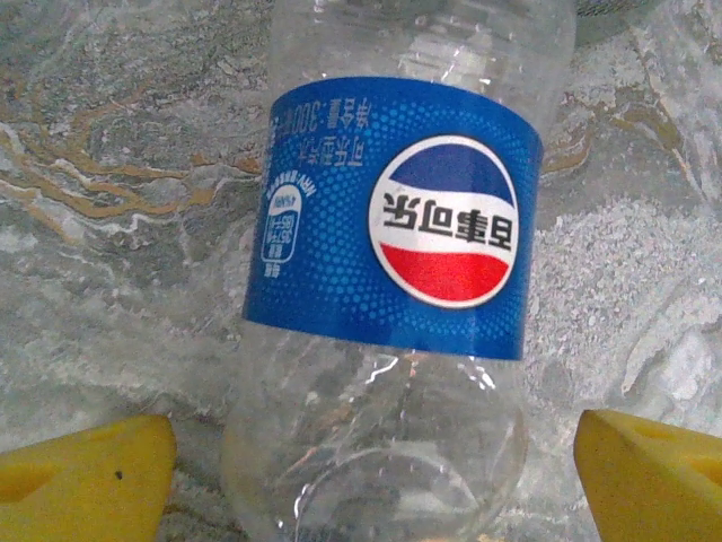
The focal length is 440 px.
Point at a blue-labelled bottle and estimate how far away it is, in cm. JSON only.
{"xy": [377, 428], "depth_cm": 6.9}
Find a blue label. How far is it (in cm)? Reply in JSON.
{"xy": [395, 230], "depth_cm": 6.7}
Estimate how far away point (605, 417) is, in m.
0.084
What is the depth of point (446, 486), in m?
0.073
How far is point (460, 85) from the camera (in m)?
0.070
